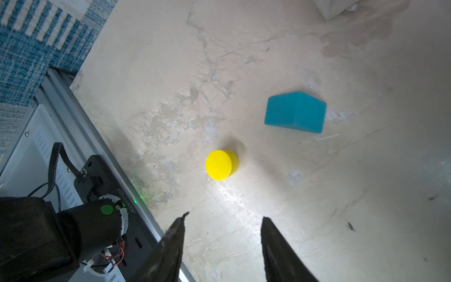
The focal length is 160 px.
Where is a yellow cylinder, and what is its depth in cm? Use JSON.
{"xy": [221, 164], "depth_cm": 16.2}
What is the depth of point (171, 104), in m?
0.223
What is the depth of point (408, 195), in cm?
13.8
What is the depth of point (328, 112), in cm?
16.0
